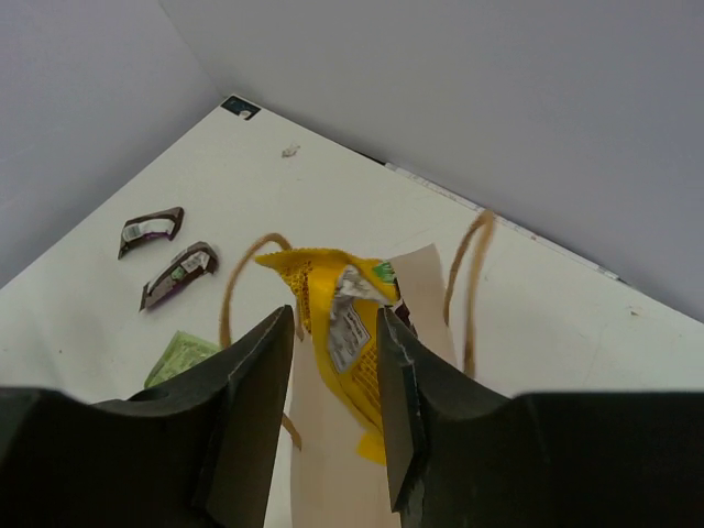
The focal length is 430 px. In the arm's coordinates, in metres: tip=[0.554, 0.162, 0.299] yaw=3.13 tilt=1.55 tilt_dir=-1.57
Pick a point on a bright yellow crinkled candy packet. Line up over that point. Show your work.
Bright yellow crinkled candy packet: pixel (320, 276)
Where the gripper would land: (355, 350)
Gap right in the picture ≈ -0.008 m
Gap up in the picture ≈ 0.025 m
Picture right, in the arm's axes = (cos(yaw), sin(yaw)) = (cos(3.13), sin(3.13)) = (-1.000, 0.012)
Picture up, in the arm's axes = (-sin(yaw), cos(yaw)) = (-0.012, -1.000)
Move = gap right × picture right + gap up × picture up = -0.008 × (-1.000, 0.012) + 0.025 × (-0.012, -1.000) = (0.008, -0.025) m
Target = tip + move = (0.554, 0.162) + (0.008, -0.025) = (0.562, 0.137) m
Distance to move = √(0.008² + (-0.025)²) = 0.026 m
Lined up before moving (within 0.02 m)? 0.026 ≥ 0.02, so no
